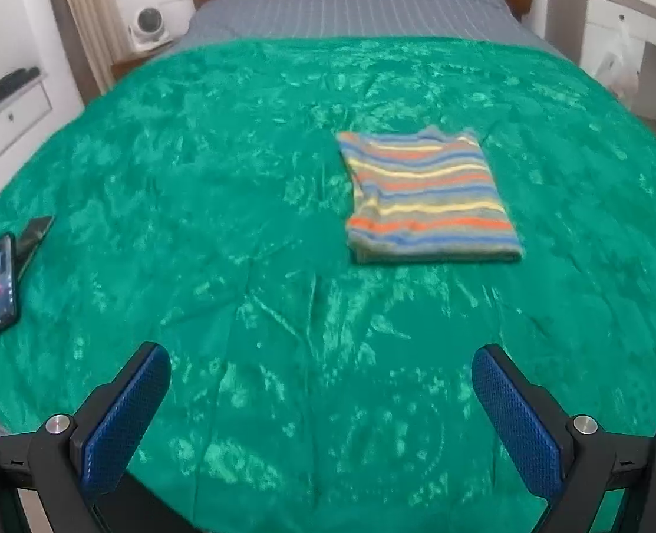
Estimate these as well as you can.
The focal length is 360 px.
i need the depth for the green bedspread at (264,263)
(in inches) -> Roughly 14.3 in.
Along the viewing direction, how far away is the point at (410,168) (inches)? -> Roughly 17.1 in.
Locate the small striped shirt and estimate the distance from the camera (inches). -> (430,198), 15.2 in
